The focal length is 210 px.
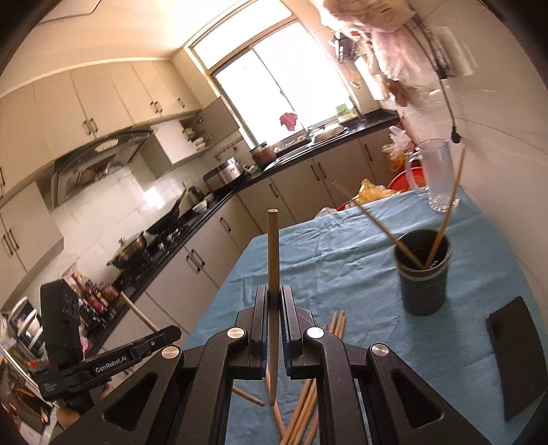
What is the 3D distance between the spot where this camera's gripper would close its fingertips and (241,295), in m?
0.405

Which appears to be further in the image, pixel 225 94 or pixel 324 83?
pixel 225 94

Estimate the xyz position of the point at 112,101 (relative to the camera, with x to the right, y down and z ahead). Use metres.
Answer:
(-1.208, -1.037, 1.014)

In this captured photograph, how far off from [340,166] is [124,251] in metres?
1.528

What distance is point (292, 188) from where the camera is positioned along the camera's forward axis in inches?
63.11

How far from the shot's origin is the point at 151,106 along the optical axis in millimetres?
1342

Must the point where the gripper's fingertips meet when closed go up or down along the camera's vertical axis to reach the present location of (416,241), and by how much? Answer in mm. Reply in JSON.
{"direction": "up", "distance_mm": 29}

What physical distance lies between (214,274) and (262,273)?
35.43 inches

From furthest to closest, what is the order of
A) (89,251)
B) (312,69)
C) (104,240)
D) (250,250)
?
1. (312,69)
2. (104,240)
3. (89,251)
4. (250,250)

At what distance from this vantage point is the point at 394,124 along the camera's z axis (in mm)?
1058

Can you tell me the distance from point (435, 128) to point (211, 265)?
1466 millimetres

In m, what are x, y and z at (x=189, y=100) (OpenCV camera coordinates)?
(-0.852, -1.443, 1.766)

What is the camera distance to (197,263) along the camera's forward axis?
126.9 centimetres

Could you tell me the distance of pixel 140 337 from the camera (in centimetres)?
81.9

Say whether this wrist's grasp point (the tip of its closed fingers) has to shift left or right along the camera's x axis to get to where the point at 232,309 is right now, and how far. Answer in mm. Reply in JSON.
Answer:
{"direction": "left", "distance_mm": 93}

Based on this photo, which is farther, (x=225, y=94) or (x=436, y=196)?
(x=225, y=94)

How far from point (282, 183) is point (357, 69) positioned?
119.4 cm

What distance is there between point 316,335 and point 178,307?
46.88 inches

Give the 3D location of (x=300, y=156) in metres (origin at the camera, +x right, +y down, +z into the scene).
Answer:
(0.222, -0.579, 1.439)

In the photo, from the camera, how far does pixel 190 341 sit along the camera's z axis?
443 mm

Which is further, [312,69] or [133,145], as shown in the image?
[312,69]

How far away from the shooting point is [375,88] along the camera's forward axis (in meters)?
1.123

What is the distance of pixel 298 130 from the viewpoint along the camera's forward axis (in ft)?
6.129

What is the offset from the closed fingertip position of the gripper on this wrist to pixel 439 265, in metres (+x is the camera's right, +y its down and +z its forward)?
(0.191, -0.004, 0.050)

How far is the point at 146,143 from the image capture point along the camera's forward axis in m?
1.508

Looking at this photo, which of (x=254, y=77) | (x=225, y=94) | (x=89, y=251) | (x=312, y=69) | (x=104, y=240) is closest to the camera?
(x=89, y=251)

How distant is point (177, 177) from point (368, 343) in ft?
7.091
